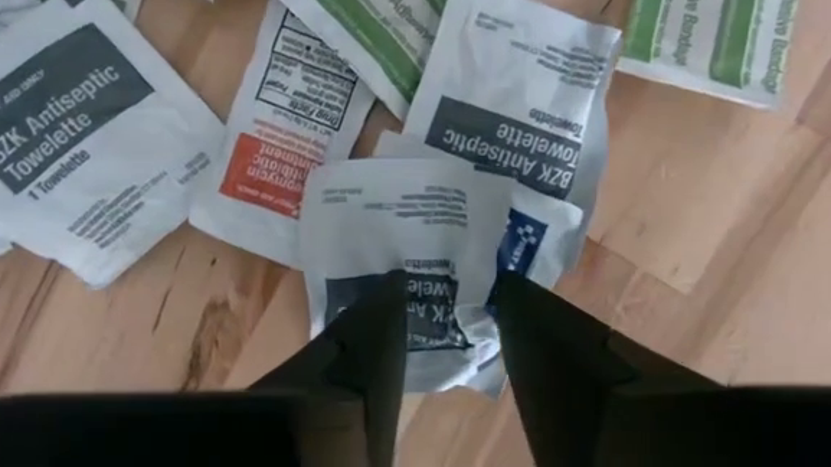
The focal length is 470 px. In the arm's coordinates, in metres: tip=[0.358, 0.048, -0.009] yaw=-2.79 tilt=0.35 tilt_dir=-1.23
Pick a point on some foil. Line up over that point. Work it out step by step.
Foil: pixel (480, 340)
Spot straight below the gripper: (458, 286)
Error right in the image ≈ 0.004 m
Error up in the image ≈ -0.010 m
Image right, in the arm's axes = (cos(yaw), sin(yaw)) = (cos(-2.79), sin(-2.79)) = (-0.939, -0.344)
Image up, in the arm's axes = (-sin(yaw), cos(yaw)) = (0.344, -0.939)
Move = error right * image right + error up * image up = 0.004 * (-0.939, -0.344) + (-0.010) * (0.344, -0.939) = (-0.007, 0.008) m
Goal = tip + move = (0.358, 0.048) + (-0.007, 0.008) = (0.351, 0.056) m
Distance to move = sqrt((-0.007)^2 + 0.008^2) = 0.011 m
Lined up before moving (within 0.02 m)? 0.011 < 0.02, so yes
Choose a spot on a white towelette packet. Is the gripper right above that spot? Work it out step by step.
White towelette packet: pixel (403, 219)
Spot straight below the gripper: (458, 286)
Error right in the image ≈ -0.012 m
Error up in the image ≈ 0.016 m
Image right, in the arm's axes = (cos(yaw), sin(yaw)) = (cos(-2.79), sin(-2.79)) = (-0.939, -0.344)
Image up, in the arm's axes = (-sin(yaw), cos(yaw)) = (0.344, -0.939)
Move = error right * image right + error up * image up = -0.012 * (-0.939, -0.344) + 0.016 * (0.344, -0.939) = (0.017, -0.011) m
Goal = tip + move = (0.358, 0.048) + (0.017, -0.011) = (0.375, 0.037) m
Distance to move = sqrt(0.017^2 + (-0.011)^2) = 0.02025 m
Lined up (within 0.02 m)? 0.02025 >= 0.02, so no
